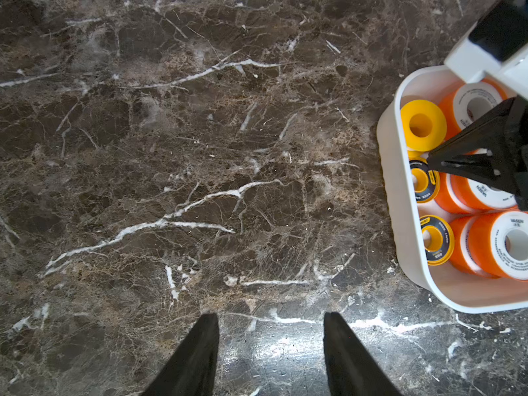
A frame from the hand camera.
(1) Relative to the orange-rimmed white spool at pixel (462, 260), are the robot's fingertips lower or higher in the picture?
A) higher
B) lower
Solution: B
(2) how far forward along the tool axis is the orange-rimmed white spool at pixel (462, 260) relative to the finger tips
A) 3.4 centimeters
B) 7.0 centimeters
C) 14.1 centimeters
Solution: C
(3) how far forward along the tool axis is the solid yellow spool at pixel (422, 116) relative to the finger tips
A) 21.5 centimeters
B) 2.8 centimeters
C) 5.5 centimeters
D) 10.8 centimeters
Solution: A
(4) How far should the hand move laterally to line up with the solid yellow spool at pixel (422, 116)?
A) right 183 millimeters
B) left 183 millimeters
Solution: A
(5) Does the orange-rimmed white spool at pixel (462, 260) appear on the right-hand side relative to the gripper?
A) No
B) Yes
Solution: B
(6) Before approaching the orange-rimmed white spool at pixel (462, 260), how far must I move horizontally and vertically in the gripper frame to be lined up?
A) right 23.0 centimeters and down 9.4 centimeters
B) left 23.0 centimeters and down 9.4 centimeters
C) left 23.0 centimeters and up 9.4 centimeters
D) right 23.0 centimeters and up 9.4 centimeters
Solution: A
